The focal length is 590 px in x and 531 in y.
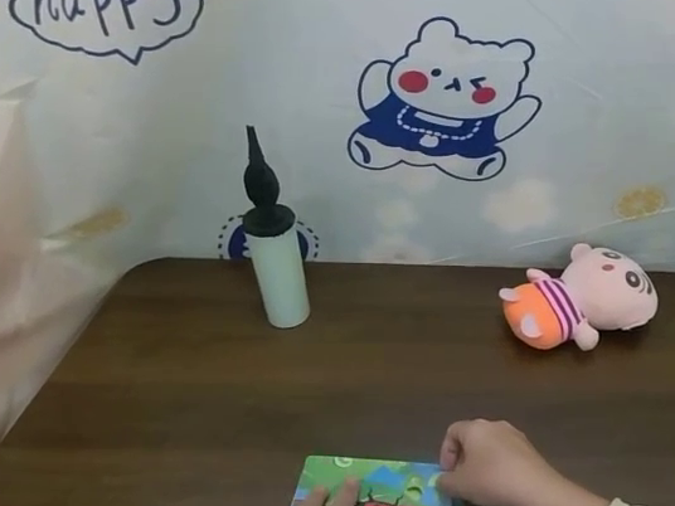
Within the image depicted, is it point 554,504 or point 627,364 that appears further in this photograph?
point 627,364

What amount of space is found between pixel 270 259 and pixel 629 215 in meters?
0.422

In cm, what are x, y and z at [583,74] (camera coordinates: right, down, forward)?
(23.8, -19.4, 53.2)

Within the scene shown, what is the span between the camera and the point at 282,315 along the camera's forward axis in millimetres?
732

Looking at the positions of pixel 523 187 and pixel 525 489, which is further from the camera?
pixel 523 187

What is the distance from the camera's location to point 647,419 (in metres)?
0.568

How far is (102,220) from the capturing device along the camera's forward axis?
2.572ft

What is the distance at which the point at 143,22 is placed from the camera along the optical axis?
1.743 feet

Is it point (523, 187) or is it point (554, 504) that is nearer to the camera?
point (554, 504)

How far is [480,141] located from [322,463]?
0.384 m

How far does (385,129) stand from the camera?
63.3cm

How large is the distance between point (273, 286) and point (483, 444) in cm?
31.8

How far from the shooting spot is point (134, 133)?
68.7cm

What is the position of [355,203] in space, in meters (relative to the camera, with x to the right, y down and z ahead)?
(0.023, -0.066, 0.729)

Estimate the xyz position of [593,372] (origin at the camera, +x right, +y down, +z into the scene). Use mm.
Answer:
(283, 151, 635)

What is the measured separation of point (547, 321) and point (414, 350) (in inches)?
6.31

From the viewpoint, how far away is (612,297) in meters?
0.625

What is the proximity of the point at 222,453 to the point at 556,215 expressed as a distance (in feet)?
1.463

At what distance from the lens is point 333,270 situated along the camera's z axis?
2.684 feet

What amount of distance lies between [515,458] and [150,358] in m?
0.455

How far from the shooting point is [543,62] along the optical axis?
0.534 meters
